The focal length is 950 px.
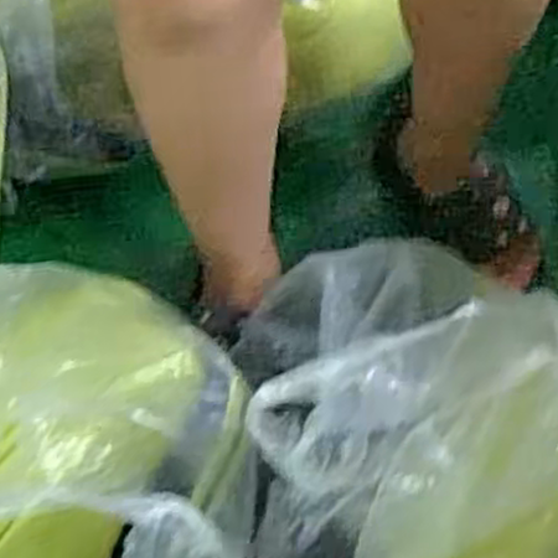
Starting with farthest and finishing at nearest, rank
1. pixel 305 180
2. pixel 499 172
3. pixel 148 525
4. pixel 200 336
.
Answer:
pixel 305 180, pixel 499 172, pixel 200 336, pixel 148 525

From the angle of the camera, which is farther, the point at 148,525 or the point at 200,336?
the point at 200,336

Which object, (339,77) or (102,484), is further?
(339,77)

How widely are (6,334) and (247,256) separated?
8.72 inches

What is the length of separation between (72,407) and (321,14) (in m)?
0.505

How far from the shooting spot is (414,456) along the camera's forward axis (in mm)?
525

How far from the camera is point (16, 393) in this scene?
56.7cm

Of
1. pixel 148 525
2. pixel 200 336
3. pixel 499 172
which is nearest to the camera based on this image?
pixel 148 525

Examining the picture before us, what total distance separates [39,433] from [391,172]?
20.73 inches

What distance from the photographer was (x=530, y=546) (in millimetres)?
558

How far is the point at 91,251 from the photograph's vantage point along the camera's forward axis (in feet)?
2.797

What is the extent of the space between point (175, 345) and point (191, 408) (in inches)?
1.80

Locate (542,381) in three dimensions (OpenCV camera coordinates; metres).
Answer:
(0.147, 0.057, 0.528)

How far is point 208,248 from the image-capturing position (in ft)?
2.486

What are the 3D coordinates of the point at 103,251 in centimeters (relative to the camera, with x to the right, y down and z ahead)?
(-15.9, -2.5, 86.2)

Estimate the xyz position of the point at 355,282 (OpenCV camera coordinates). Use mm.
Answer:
(53, 2, 664)

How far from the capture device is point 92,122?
33.51 inches

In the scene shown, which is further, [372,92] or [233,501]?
[372,92]

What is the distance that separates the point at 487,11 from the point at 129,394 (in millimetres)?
365

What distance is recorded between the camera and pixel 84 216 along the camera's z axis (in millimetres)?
845

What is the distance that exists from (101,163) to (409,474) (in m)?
0.462

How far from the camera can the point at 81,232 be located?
841 millimetres

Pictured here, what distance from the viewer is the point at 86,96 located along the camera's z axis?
845 mm
